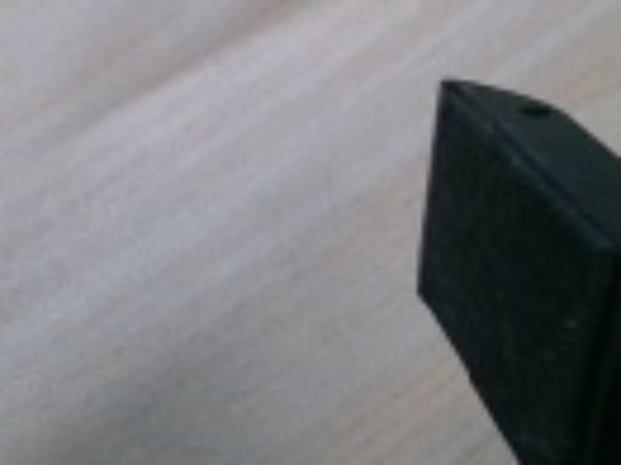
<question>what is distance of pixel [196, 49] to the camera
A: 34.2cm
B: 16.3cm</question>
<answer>B: 16.3cm</answer>
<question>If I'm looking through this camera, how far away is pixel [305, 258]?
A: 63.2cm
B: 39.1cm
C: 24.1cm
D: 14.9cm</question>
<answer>D: 14.9cm</answer>
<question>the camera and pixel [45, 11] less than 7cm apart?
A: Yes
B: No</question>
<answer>B: No</answer>
